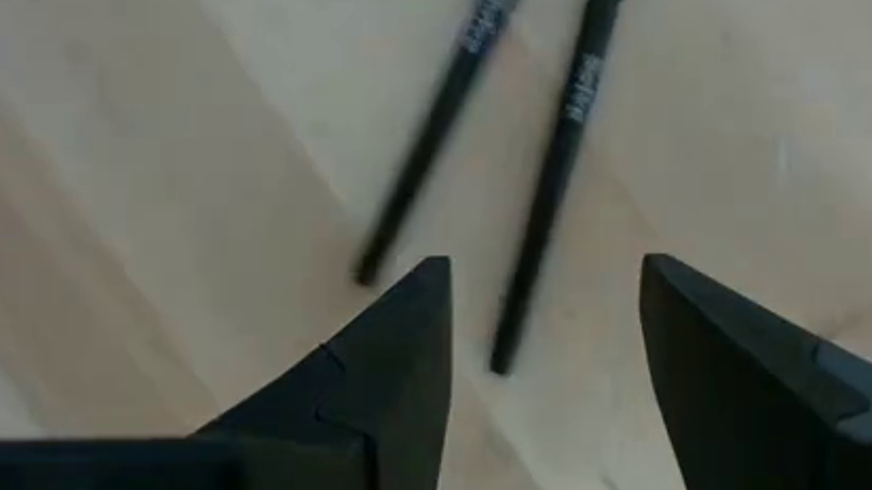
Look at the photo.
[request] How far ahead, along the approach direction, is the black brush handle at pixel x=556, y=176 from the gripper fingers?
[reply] 2.0 cm
